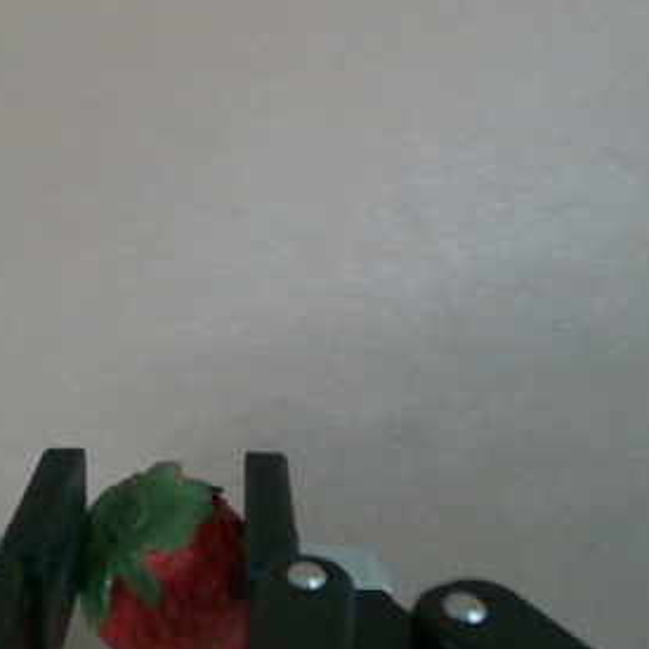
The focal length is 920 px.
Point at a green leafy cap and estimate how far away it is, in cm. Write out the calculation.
Pixel: (156, 508)
Edges: (85, 619), (178, 465)
Size in the image = √((178 - 85)² + (619 - 465)²) = 180 px
Physical size ≈ 2.9 cm
Distance from the camera = focal length × physical size / size in the image = 920 × 2.9 / 180 = 14.8 cm
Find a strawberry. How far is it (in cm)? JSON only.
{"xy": [161, 584], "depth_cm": 14.2}
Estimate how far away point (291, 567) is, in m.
0.120
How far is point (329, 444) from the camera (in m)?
0.225
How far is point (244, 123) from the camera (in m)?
0.245
